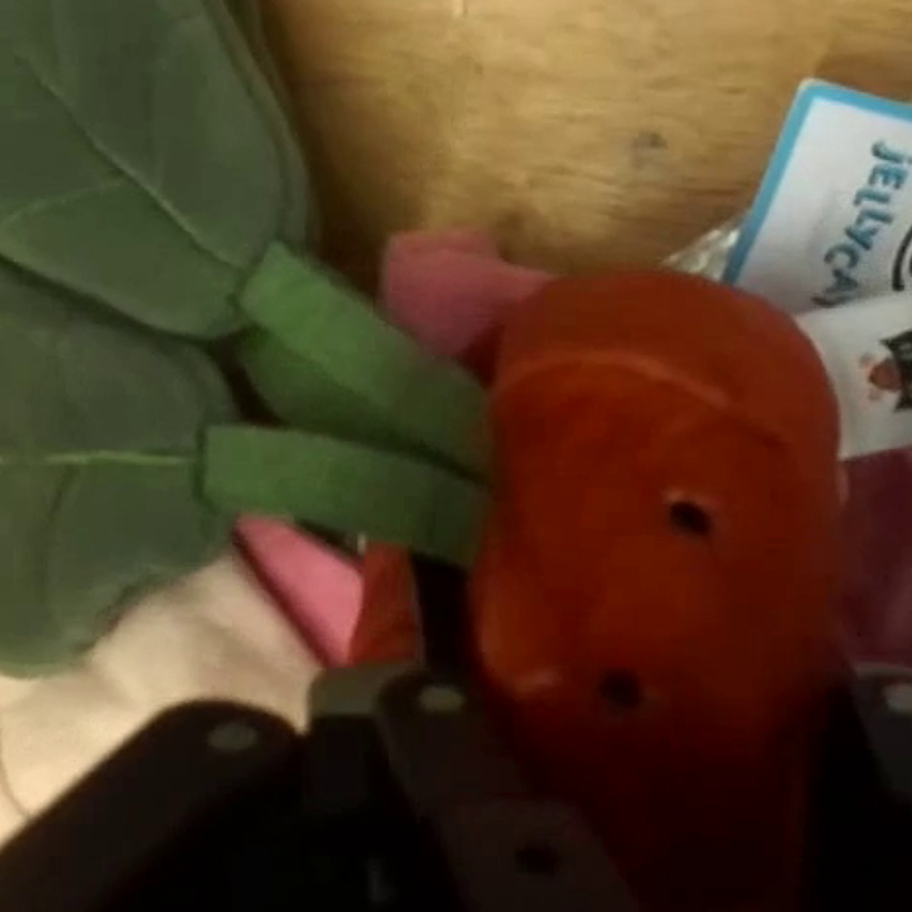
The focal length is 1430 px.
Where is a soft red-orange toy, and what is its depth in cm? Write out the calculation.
Pixel: (651, 586)
Opposite edges: (471, 608), (836, 602)
Size in pixels = sqrt((836 - 471)^2 + (608 - 602)^2) = 365 px
Real size ≈ 3.5 cm
Depth = focal length * real size / size in pixels = 1430 * 3.5 / 365 = 13.7 cm
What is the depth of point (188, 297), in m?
0.159
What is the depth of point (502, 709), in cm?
13.0
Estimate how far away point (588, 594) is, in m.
0.131
